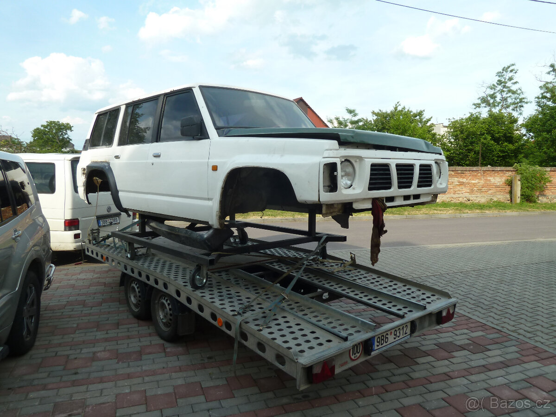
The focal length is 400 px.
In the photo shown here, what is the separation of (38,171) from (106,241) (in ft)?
7.28

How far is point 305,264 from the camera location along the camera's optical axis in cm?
425

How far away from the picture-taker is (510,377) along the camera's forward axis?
3545mm

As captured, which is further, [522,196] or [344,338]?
[522,196]

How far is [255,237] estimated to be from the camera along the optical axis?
1035 cm

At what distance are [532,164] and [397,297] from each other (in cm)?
3045

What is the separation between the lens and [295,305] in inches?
143

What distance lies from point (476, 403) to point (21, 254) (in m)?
4.16

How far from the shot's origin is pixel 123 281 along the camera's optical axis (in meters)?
5.30

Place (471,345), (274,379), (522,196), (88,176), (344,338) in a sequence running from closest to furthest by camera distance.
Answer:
(344,338) < (274,379) < (471,345) < (88,176) < (522,196)

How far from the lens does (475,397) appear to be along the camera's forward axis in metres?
3.22

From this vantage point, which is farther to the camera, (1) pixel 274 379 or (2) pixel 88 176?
(2) pixel 88 176

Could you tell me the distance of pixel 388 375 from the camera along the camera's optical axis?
3586mm

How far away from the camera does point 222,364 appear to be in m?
3.76

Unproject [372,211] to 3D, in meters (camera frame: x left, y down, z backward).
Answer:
(-0.84, 0.03, -3.53)

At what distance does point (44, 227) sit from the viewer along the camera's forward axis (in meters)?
4.77

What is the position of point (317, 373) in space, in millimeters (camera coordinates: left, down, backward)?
(-254, 1069, -2594)

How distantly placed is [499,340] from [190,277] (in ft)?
11.1

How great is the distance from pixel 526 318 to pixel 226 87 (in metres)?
4.61

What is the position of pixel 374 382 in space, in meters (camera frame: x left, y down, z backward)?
(-0.84, 1.51, -3.46)

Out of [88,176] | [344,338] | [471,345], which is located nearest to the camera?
[344,338]

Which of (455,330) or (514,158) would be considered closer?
(455,330)

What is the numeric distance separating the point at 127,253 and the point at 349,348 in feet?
11.0
